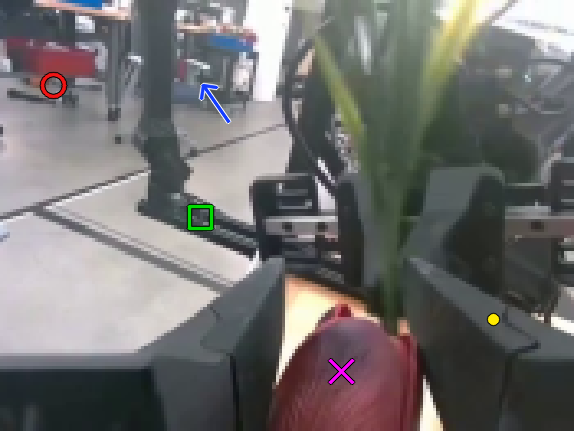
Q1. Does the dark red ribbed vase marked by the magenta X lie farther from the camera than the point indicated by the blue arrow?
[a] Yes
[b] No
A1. [b]

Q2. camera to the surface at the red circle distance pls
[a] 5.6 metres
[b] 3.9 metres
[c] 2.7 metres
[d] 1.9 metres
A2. [b]

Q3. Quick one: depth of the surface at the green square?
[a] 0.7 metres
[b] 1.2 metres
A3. [a]

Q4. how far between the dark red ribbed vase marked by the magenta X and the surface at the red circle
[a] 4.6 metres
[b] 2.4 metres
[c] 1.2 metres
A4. [a]

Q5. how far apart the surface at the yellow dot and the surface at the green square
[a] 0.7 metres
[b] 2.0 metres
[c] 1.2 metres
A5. [a]

